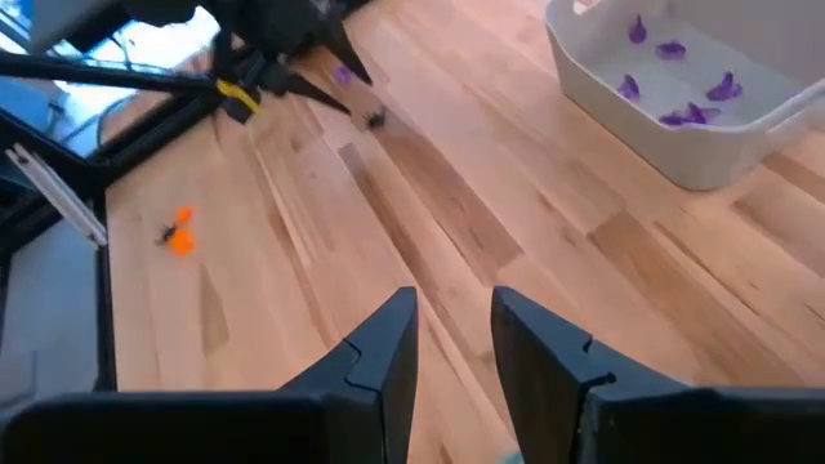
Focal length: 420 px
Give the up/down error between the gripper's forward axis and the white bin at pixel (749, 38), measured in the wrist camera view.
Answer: 8.6 centimeters up
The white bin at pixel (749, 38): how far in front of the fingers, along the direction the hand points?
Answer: Approximately 28.2 centimeters
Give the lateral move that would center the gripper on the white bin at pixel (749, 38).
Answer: 26.1 centimeters to the right
